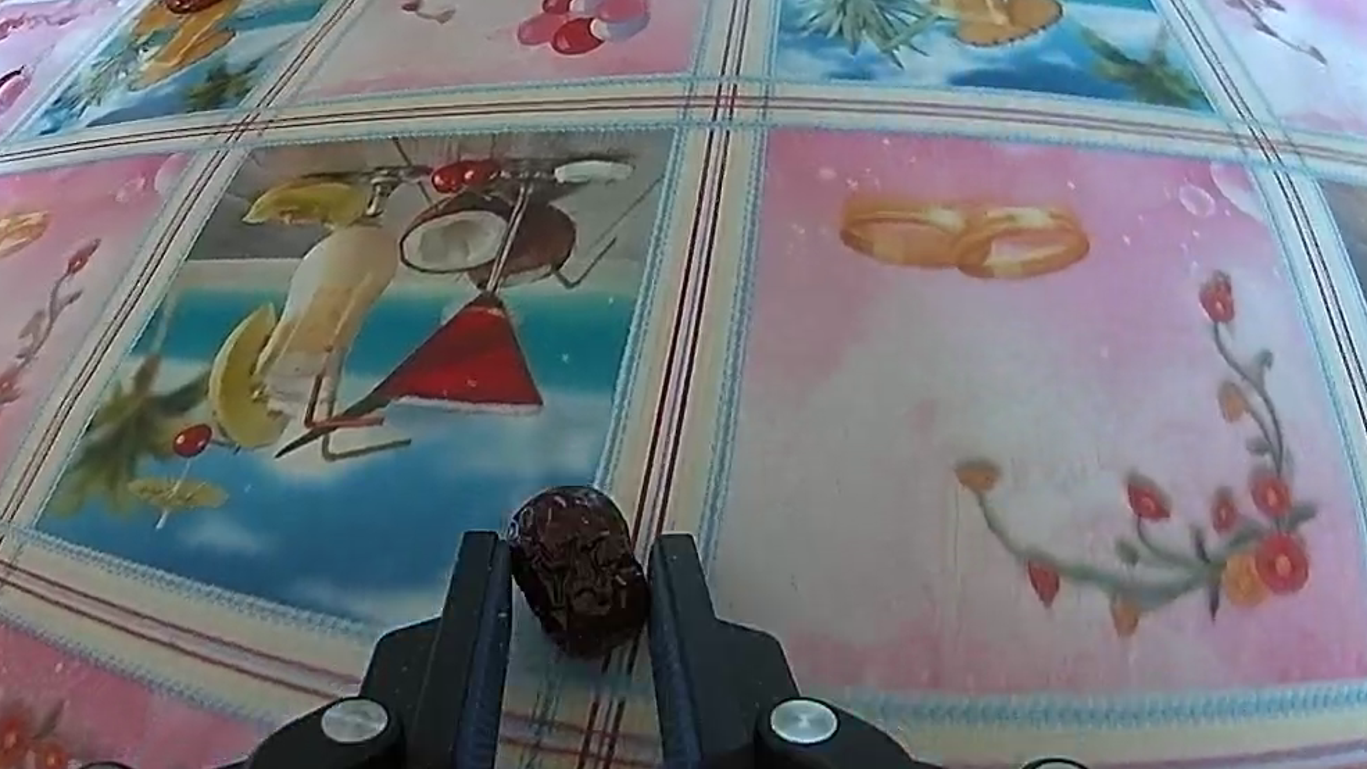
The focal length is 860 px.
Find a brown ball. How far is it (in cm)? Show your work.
Position in the image: (575, 565)
Endpoints: (541, 492), (618, 644)
Size in pixels = √((618 − 541)² + (644 − 492)²) = 170 px
Physical size ≈ 2.5 cm
Depth = focal length × physical size ÷ size in pixels = 860 × 2.5 ÷ 170 = 12.6 cm
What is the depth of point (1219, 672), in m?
0.096
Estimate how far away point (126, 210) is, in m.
0.227
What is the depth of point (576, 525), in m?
0.118
